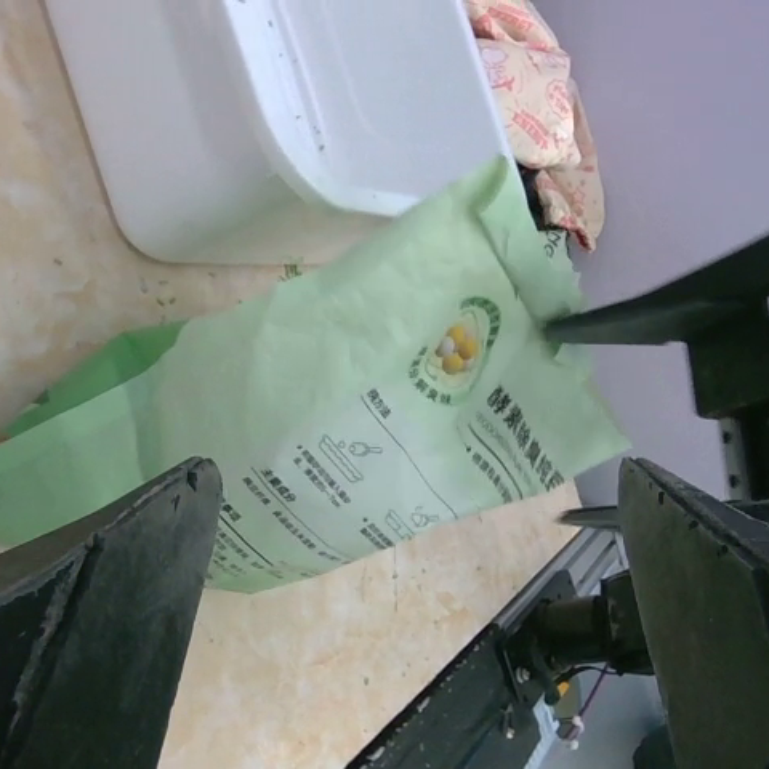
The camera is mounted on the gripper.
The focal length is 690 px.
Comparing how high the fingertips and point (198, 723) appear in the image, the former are higher.
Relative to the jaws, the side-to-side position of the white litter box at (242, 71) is 0.071 m left.
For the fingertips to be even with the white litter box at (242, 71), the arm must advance 0.196 m.
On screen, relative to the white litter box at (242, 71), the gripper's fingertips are lower.
